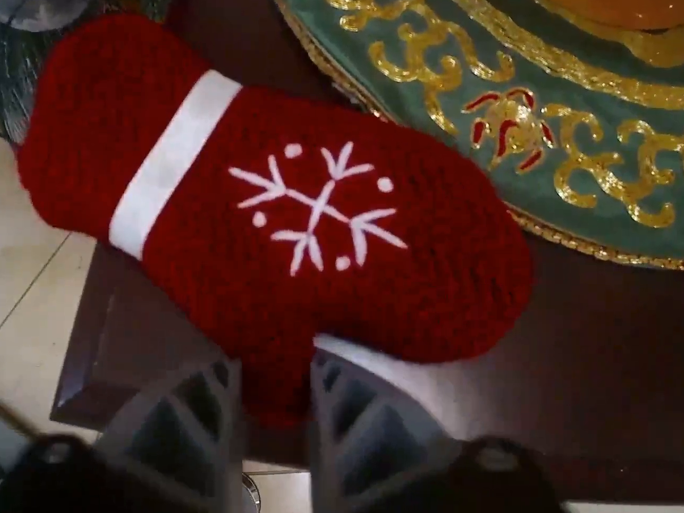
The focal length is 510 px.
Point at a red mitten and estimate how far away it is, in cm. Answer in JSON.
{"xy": [286, 220], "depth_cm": 11.9}
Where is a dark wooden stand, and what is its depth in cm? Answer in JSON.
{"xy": [652, 387], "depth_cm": 11.8}
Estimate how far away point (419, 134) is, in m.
0.128
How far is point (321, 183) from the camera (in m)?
0.120
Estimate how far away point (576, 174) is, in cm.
13.3
